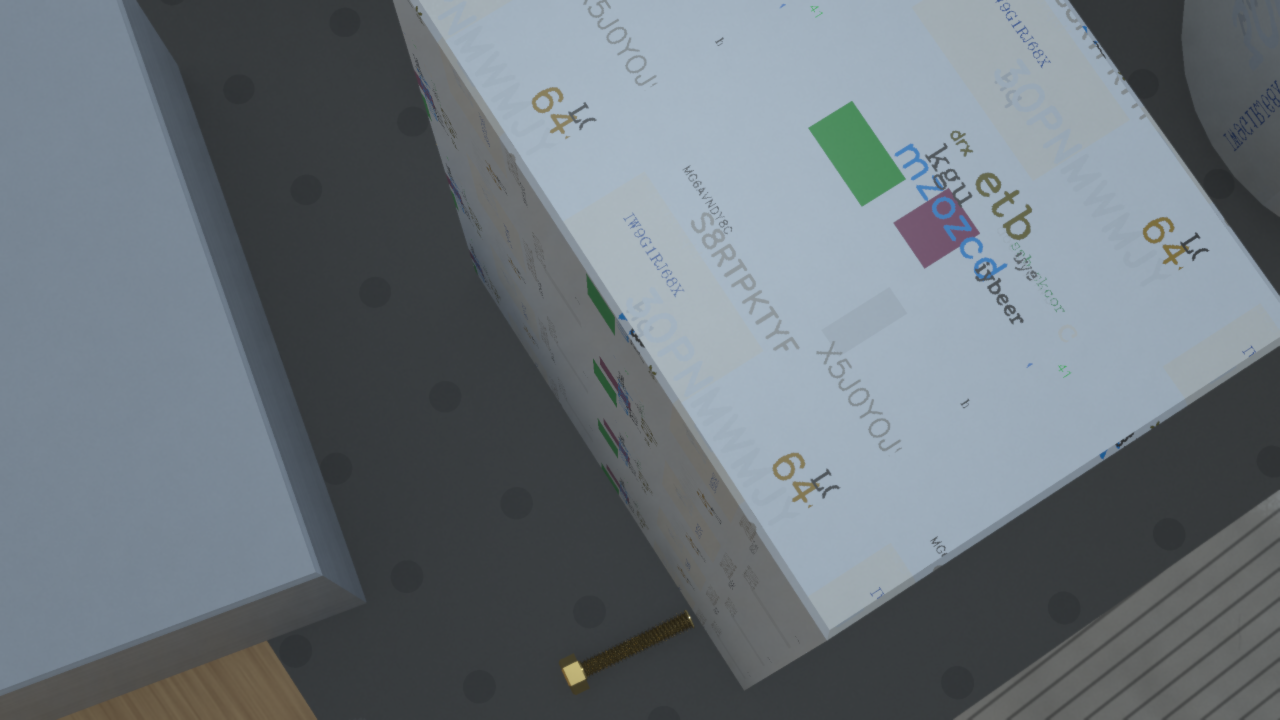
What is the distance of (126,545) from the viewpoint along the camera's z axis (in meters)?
0.333

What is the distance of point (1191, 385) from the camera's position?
0.234 meters

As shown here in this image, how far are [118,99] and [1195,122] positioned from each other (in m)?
0.208

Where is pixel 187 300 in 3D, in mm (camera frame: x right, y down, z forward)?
(-75, -10, 341)

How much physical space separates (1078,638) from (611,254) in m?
0.861

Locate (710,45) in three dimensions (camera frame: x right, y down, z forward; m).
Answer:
(0.008, -0.037, 0.241)

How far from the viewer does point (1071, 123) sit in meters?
0.240

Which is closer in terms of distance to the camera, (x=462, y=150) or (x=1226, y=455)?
(x=462, y=150)

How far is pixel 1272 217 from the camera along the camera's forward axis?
40.7 cm

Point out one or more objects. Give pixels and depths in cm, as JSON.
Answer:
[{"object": "bolt", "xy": [624, 650], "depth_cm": 38.6}]

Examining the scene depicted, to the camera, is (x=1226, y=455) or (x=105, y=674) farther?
(x=1226, y=455)

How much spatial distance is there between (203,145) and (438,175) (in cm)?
4.6

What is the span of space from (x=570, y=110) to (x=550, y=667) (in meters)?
0.173

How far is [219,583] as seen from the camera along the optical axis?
33.2 cm

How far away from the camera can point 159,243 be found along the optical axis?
34.3 cm

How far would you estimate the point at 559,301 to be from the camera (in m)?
0.286

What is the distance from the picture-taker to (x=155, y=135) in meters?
0.346

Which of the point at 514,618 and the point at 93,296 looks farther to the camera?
the point at 514,618
